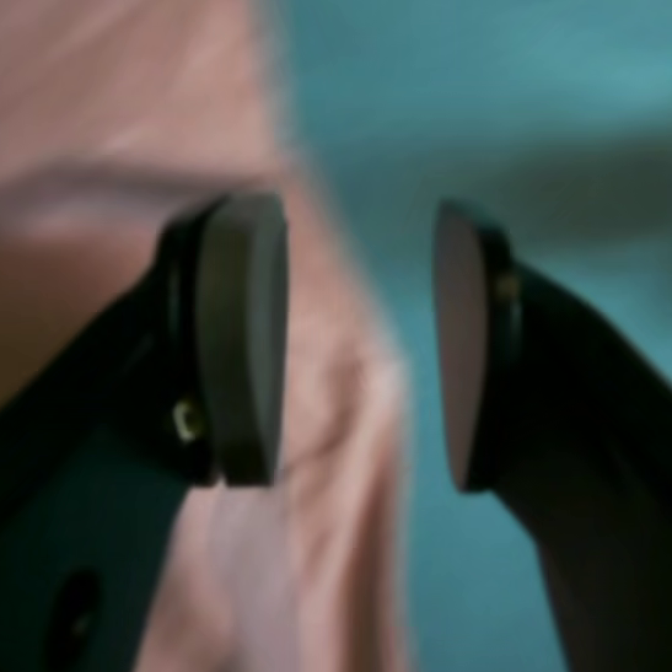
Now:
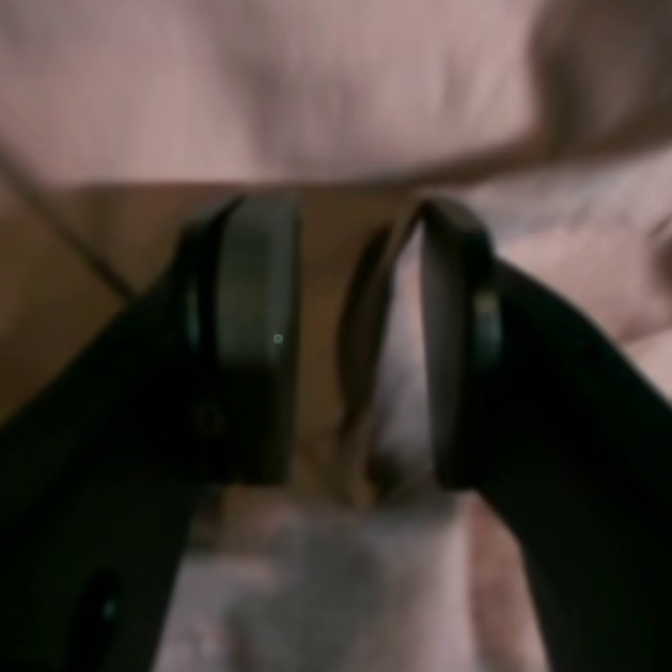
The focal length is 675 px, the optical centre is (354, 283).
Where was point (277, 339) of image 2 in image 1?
on the gripper
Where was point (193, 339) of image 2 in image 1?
on the gripper
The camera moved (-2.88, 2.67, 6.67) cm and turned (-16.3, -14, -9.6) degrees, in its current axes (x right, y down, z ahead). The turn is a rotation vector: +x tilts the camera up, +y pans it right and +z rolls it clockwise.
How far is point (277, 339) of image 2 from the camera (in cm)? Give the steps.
In image 1: it moves with the camera, so can't triangulate
Depth ≈ 8.7 cm
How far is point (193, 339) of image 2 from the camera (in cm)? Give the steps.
In image 1: it moves with the camera, so can't triangulate
Depth ≈ 8.5 cm
